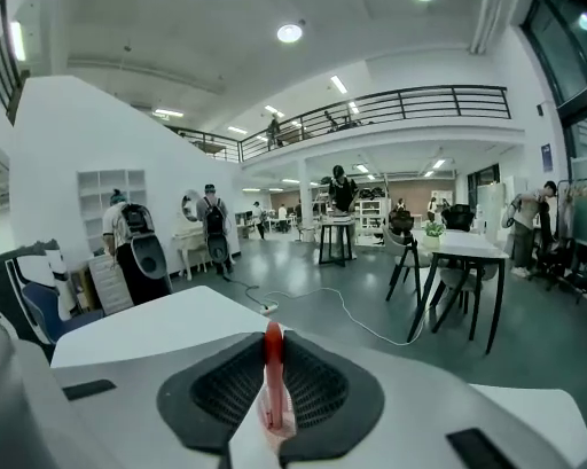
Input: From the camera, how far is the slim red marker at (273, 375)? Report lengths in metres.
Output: 0.094 metres.
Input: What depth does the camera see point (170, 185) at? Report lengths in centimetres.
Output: 249.1 centimetres.
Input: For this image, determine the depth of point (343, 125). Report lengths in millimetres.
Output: 4050 millimetres.
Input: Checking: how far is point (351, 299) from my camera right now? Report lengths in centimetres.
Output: 184.8 centimetres.
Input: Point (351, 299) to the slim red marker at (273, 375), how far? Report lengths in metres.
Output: 1.985 metres.
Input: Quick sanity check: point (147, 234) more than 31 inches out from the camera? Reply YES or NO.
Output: YES.
